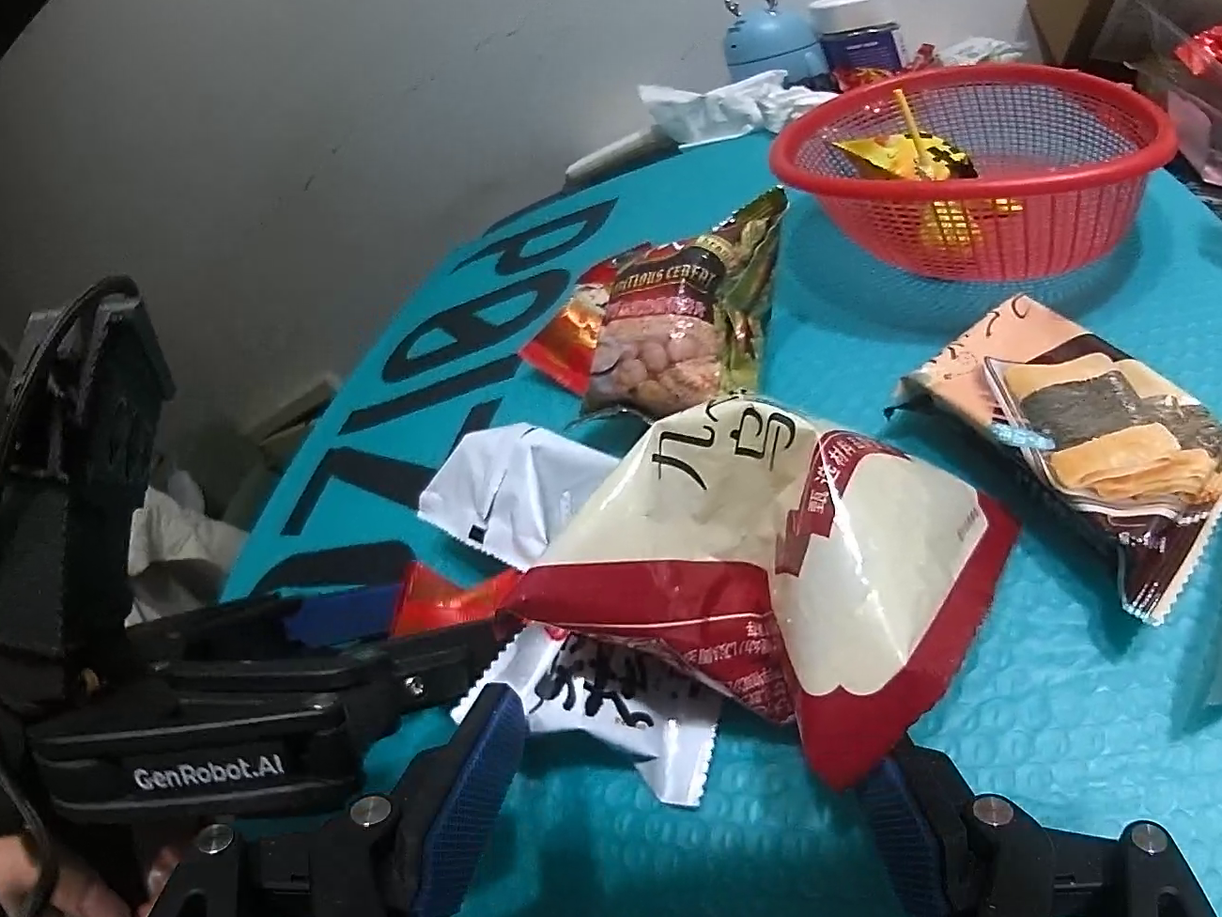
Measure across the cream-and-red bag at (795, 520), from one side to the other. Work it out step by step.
Physical size ≈ 5.5 cm
Opposite edges: (707, 684), (845, 429)
Apparent size = √((845 - 707)² + (684 - 429)²) = 290 px
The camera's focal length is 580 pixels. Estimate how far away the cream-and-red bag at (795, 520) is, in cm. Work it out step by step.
Distance = focal length · physical size / apparent size = 580 · 5.5 / 290 = 11.0 cm
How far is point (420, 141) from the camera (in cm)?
48.9
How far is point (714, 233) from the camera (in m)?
0.183
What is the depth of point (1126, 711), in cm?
9.9
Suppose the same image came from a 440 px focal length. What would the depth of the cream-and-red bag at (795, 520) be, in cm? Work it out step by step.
Distance = focal length · physical size / apparent size = 440 · 5.5 / 290 = 8.3 cm
